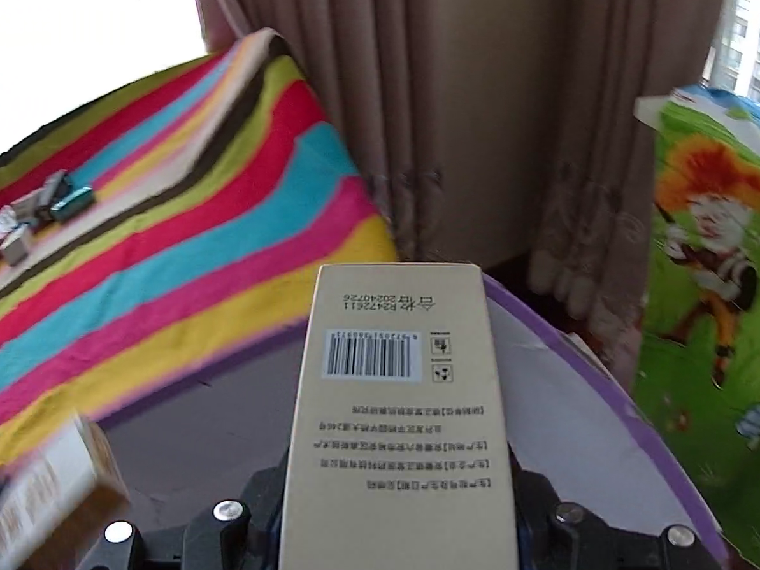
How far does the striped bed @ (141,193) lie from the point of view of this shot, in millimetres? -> 368 mm from the camera.
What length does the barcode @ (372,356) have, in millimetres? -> Approximately 26 mm.
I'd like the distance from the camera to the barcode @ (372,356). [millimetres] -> The depth is 106 mm.
